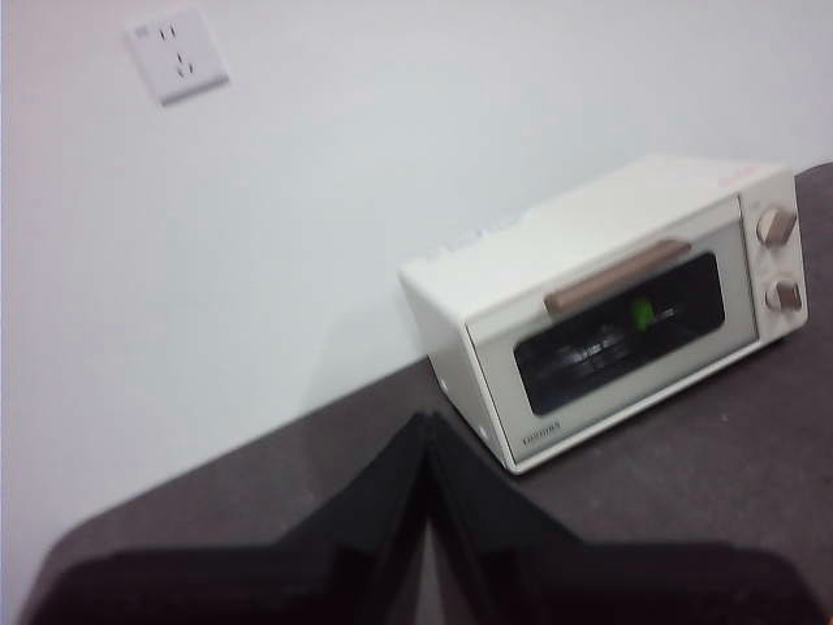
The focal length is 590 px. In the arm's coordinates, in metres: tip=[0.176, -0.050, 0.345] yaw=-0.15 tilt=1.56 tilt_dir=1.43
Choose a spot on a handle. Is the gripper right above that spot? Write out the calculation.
Handle: at (568, 298)
Going straight down, the gripper lands: below the picture
Offset right in the picture ≈ 0.080 m
Offset up in the picture ≈ 0.366 m
Picture right, in the arm's axes = (cos(yaw), sin(yaw)) = (cos(-0.15), sin(-0.15)) = (0.989, -0.149)
Picture up, in the arm's axes = (-sin(yaw), cos(yaw)) = (0.149, 0.989)
Move = offset right · picture right + offset up · picture up = 0.080 · (0.989, -0.149) + 0.366 · (0.149, 0.989) = (0.134, 0.350) m
New position = tip + move = (0.176, -0.050) + (0.134, 0.350) = (0.310, 0.300) m
Distance to move = √(0.134² + 0.350²) = 0.375 m
Lined up (within 0.02 m)? 0.375 ≥ 0.02, so no
